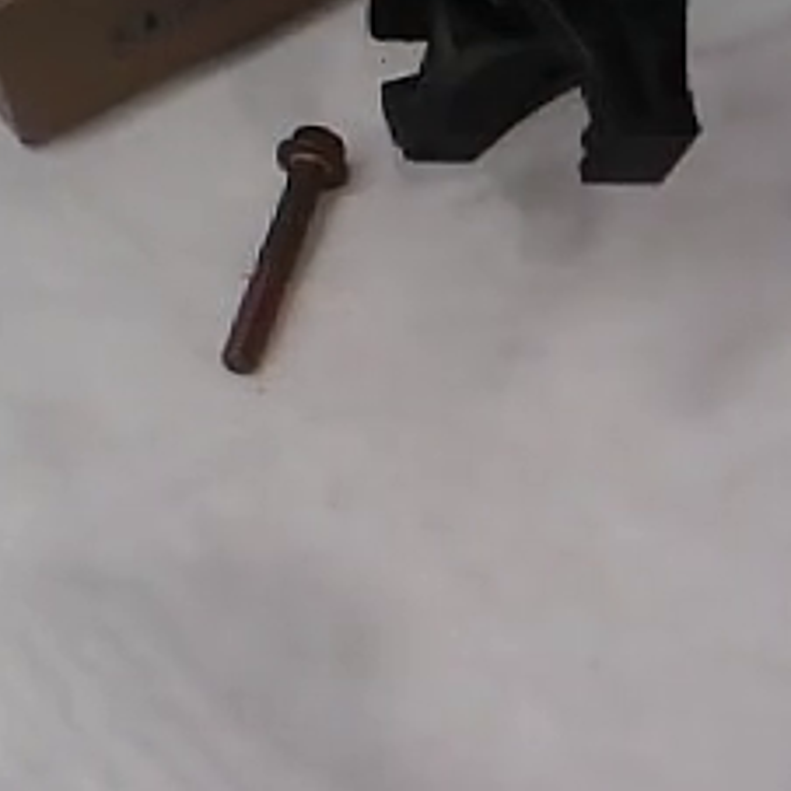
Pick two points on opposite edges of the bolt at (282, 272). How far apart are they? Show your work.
Physical size: about 6.8 cm
Endpoints: (257, 368), (322, 128)
Size in the image = sqrt((322 - 257)^2 + (368 - 128)^2) = 249 px
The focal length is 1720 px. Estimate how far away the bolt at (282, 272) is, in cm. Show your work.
Distance = focal length * physical size / size in the image = 1720 * 6.8 / 249 = 47.0 cm
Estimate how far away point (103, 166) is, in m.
0.463
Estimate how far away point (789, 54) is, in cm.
48.1
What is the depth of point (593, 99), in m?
0.335
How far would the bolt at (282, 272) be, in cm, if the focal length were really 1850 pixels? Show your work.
Distance = focal length * physical size / size in the image = 1850 * 6.8 / 249 = 50.5 cm
